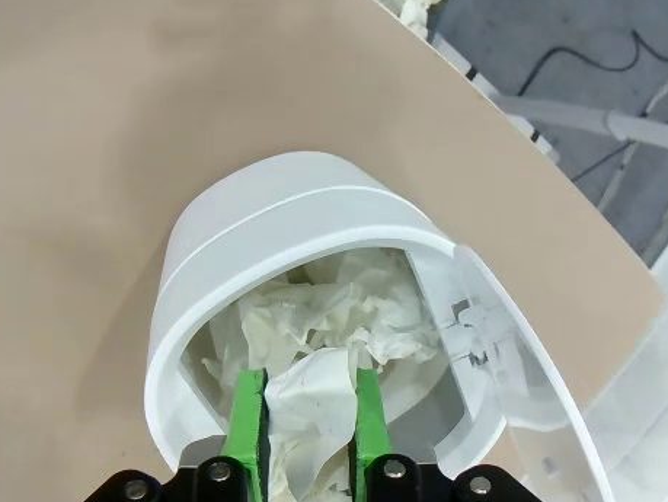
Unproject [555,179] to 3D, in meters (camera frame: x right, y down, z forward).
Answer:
(0.144, -0.048, 0.325)

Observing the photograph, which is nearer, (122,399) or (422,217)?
(422,217)

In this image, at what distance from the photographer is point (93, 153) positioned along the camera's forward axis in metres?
0.255

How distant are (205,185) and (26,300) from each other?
0.127 metres

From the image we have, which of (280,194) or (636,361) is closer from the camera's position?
(280,194)

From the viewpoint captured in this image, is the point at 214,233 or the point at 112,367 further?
the point at 112,367

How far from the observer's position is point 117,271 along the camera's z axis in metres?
0.280

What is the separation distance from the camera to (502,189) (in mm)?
319

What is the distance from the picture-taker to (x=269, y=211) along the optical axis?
0.190m

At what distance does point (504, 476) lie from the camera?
3.91 inches

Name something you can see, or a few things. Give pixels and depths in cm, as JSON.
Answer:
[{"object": "open white bin", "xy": [182, 316], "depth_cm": 15.5}, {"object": "paper", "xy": [309, 418], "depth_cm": 14.7}]

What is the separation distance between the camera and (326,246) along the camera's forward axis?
0.159 meters

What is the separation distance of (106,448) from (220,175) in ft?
0.657

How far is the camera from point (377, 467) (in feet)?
0.340

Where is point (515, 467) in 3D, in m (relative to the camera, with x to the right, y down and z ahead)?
(0.159, 0.188, 0.418)

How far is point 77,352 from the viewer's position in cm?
29.1

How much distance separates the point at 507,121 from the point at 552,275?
11.9 centimetres

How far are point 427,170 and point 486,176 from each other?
0.040 m
